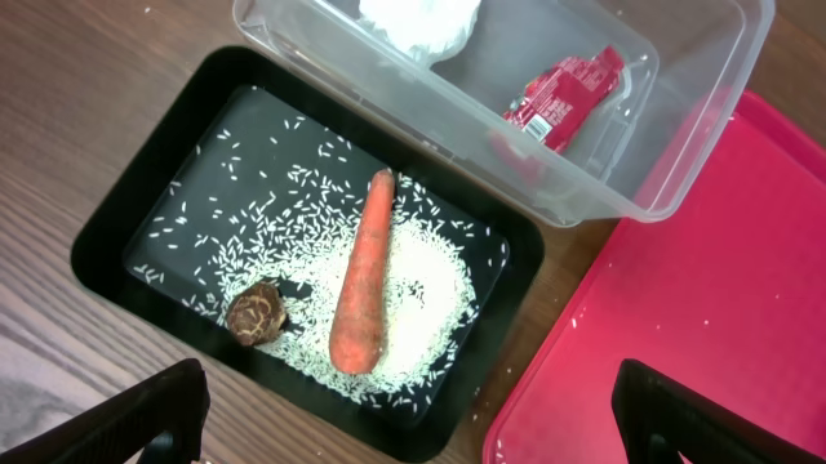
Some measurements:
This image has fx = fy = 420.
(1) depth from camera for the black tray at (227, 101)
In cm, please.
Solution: 31.3 cm
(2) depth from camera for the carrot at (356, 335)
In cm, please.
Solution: 27.5 cm
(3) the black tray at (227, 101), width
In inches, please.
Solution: 7.5 in
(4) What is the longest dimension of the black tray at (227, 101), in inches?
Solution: 10.6 in
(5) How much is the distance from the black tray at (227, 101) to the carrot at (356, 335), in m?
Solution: 0.199 m
